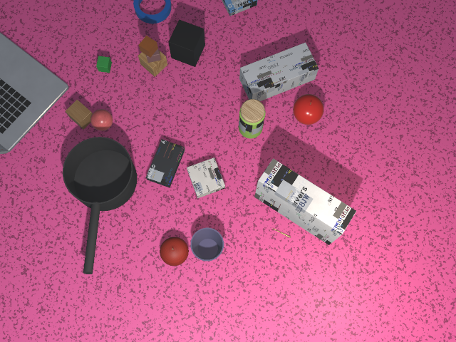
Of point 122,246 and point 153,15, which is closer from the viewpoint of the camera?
point 122,246

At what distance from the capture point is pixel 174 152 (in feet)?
4.874

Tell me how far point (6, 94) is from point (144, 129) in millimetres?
383

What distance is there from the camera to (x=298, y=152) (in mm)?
1517

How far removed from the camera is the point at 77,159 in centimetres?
146.9

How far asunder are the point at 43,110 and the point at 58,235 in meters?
0.338

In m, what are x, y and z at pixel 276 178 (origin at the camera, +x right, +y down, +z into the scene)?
(0.112, 0.017, 1.321)

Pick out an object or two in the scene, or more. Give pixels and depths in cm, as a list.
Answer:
- cup (206, 244): 144.6 cm
- pot (99, 182): 148.8 cm

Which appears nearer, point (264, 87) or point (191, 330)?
point (191, 330)

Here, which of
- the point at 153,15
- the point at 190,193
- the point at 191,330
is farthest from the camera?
the point at 153,15

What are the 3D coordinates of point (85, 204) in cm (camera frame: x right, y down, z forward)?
(-35.8, 8.5, 144.6)

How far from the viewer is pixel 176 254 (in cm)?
138.0

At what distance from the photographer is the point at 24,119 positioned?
1.524m

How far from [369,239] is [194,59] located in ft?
2.147

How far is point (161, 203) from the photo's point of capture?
1.478m

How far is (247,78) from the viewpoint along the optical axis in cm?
149.4

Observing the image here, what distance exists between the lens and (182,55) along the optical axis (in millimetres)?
1541

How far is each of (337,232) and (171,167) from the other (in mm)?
454
